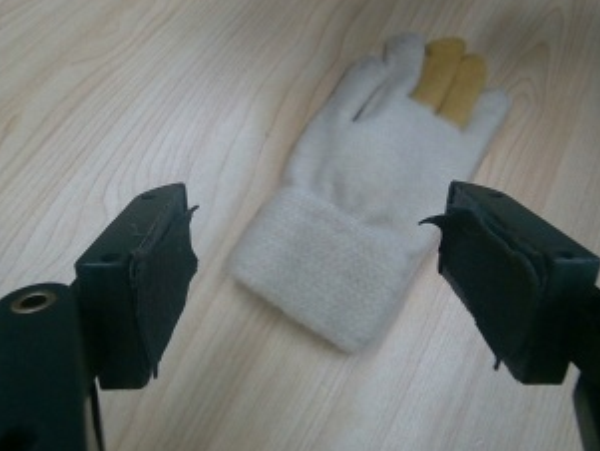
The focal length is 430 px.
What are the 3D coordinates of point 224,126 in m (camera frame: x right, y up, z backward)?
(-0.042, 0.055, -0.241)

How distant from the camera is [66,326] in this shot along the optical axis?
65 millimetres

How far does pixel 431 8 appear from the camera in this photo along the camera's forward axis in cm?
29.9

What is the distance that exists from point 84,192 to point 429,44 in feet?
0.727

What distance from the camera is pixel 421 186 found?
0.220 meters

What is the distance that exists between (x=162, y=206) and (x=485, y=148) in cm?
21.0

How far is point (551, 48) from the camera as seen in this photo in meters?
0.293

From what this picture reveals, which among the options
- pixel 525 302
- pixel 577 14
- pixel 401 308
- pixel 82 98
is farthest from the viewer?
pixel 577 14

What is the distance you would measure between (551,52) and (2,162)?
1.118 ft

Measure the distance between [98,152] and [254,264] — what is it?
0.346 feet

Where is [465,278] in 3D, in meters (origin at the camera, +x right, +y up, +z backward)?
(0.037, -0.012, -0.098)

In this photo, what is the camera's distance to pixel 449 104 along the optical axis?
24.7cm

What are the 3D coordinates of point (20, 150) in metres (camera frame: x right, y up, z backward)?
(-0.146, 0.039, -0.221)

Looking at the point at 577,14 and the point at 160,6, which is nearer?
the point at 160,6

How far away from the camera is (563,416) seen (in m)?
0.200

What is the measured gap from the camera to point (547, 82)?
280 millimetres

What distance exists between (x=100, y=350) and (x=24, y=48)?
0.807 ft

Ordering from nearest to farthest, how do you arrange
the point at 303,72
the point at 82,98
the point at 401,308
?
the point at 401,308 → the point at 82,98 → the point at 303,72

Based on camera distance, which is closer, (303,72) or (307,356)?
(307,356)

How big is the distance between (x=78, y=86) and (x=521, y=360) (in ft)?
0.830

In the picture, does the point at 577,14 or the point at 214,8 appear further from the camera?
the point at 577,14

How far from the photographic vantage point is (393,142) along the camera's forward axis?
219 mm

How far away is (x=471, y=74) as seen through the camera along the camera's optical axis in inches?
10.31
